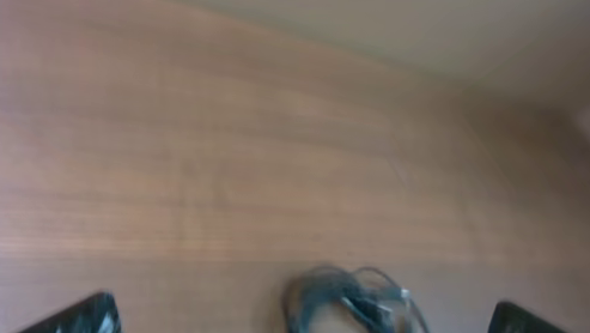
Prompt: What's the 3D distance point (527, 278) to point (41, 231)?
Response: 536 millimetres

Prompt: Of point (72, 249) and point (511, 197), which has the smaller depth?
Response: point (72, 249)

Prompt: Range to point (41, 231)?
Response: 292 millimetres

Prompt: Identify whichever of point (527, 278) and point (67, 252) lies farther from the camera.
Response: point (527, 278)

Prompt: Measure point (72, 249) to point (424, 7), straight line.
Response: 592 millimetres

